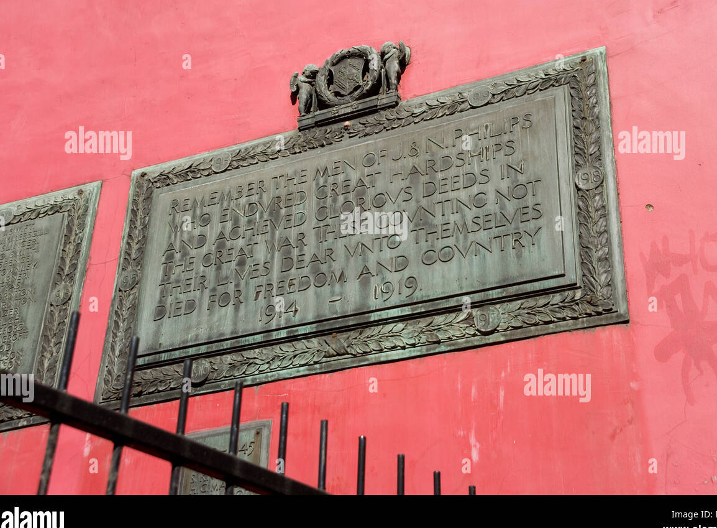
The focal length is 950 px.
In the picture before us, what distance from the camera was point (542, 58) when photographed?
4.44 meters

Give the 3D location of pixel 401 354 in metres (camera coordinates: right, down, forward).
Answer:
(0.18, 0.38, 3.98)

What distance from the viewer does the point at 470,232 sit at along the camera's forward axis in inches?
160

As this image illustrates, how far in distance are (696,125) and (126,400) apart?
2.89m

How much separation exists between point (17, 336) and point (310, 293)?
5.62ft

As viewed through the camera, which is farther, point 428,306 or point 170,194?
point 170,194

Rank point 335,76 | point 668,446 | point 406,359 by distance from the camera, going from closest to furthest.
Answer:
point 668,446 → point 406,359 → point 335,76

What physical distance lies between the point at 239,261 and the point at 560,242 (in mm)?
1567

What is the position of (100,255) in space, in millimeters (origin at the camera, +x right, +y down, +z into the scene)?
(-1367, -46, 5058)

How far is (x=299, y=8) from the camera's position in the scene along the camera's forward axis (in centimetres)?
528

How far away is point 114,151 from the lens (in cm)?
541

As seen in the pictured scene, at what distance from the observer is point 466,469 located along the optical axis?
363 cm

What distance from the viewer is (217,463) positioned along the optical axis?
2.03m

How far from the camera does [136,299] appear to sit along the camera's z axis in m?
4.76

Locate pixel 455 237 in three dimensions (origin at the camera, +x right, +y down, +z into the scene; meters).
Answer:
(0.42, -0.11, 4.10)

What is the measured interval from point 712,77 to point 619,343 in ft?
4.25

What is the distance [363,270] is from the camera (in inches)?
166

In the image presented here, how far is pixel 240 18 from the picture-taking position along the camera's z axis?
17.8 feet

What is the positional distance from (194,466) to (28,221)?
3740mm

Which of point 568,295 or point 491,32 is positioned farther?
point 491,32

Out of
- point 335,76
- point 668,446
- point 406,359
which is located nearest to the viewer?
point 668,446

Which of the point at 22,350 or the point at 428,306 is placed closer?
the point at 428,306

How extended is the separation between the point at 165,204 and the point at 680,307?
8.78 feet
